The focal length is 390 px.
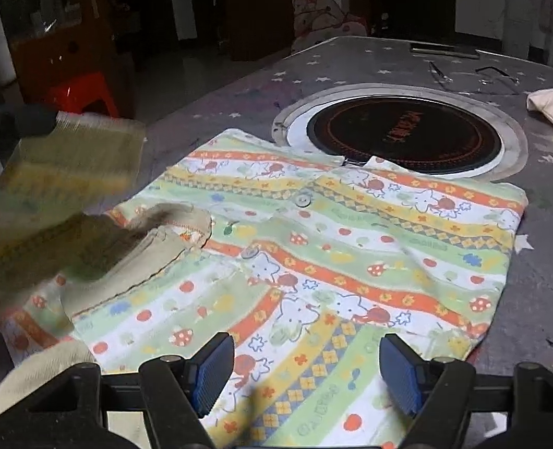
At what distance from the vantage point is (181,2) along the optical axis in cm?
415.9

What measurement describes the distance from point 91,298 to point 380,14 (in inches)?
190.48

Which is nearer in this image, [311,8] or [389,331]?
[389,331]

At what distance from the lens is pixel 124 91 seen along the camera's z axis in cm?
245.0

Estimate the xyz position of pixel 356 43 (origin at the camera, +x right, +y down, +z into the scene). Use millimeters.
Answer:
(190, -451, 873)

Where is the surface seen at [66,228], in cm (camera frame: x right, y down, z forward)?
(-17.3, 0.1, 28.6)

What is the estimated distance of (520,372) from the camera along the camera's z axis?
0.252 ft

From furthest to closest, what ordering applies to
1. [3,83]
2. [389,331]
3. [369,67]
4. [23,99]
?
[23,99] → [3,83] → [369,67] → [389,331]

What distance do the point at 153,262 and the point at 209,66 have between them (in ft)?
12.73

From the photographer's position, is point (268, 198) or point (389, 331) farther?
point (268, 198)

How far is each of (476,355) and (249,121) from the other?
40.0 cm

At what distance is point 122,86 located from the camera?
2366 millimetres

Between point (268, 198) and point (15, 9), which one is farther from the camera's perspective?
point (15, 9)

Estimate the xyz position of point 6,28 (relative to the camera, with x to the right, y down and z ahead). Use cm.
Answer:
(-150.9, -110.0, 155.0)

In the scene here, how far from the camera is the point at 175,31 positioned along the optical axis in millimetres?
4383

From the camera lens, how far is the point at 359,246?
267 mm

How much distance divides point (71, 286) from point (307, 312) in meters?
0.17

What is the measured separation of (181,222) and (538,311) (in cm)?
26.8

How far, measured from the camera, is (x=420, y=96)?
0.53 metres

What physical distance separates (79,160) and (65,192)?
0.089ft

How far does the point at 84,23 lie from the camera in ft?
6.38

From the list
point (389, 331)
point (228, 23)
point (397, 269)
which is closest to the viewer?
point (389, 331)

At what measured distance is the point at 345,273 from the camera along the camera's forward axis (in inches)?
9.79
